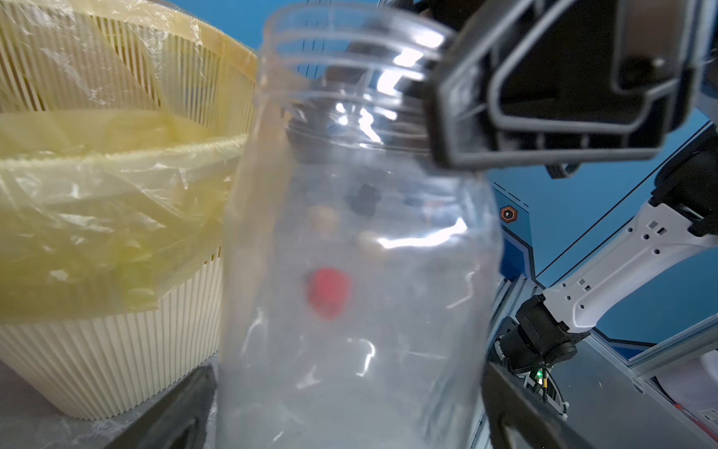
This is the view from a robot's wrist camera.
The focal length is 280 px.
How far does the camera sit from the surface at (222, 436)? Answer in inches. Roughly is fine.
4
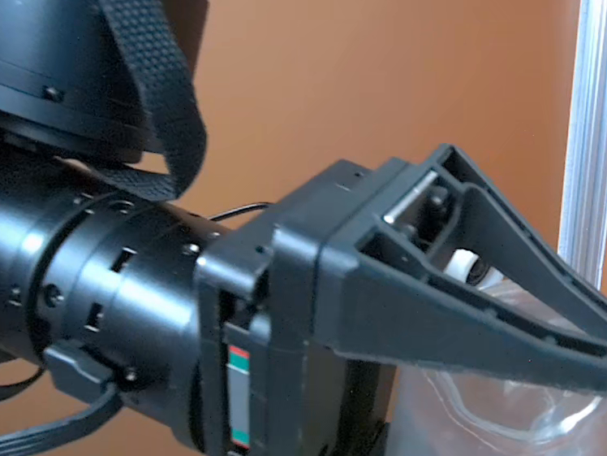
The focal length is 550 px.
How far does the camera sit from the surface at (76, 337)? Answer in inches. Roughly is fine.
7
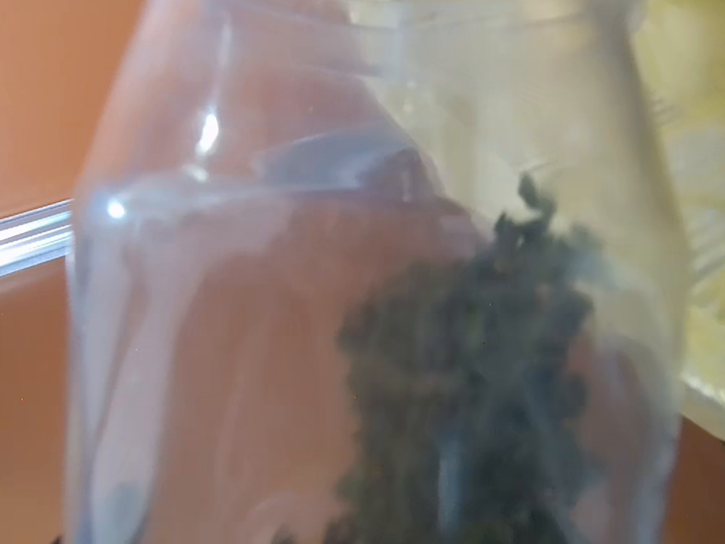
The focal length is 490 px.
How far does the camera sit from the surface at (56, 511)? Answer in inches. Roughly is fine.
16
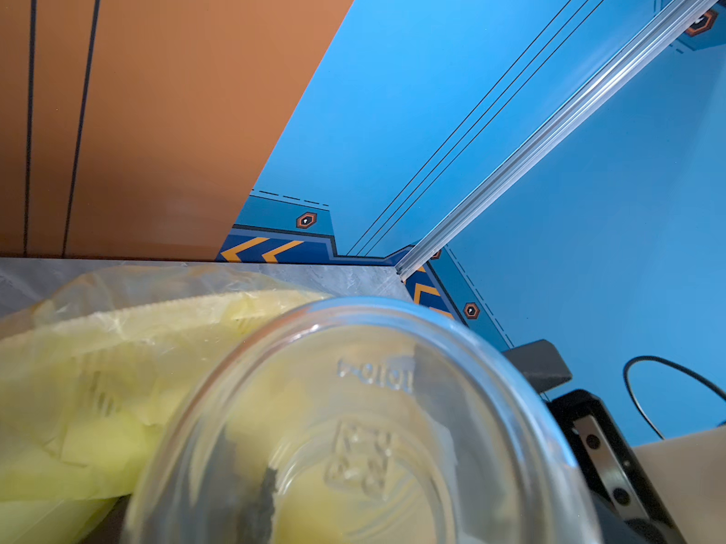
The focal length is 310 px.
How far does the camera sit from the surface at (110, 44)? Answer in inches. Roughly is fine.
11
